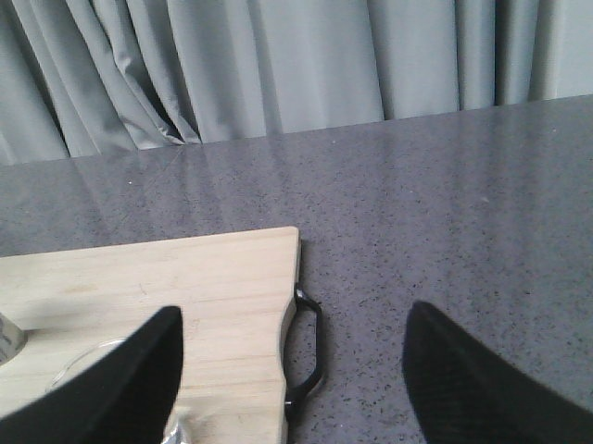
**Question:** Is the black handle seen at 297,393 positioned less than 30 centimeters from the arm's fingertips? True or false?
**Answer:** true

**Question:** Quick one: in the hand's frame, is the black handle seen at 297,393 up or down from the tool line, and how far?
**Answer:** 11.8 centimeters down

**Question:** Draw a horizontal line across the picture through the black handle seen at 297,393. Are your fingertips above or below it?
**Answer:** above

